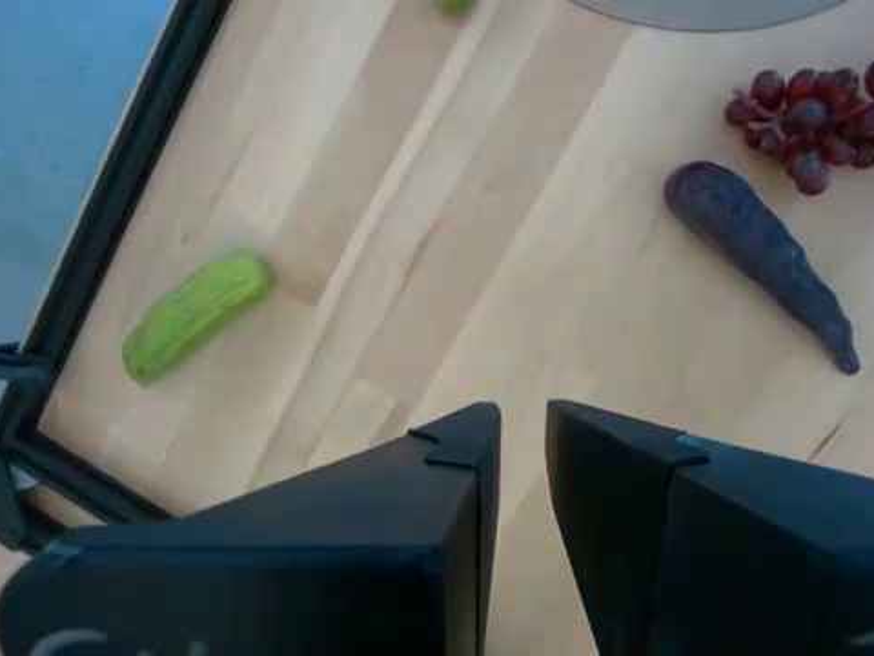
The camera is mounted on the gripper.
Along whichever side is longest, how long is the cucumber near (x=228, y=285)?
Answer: 11.3 centimeters
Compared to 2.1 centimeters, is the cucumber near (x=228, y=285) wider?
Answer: Yes
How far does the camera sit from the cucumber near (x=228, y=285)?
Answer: 37.2 centimeters
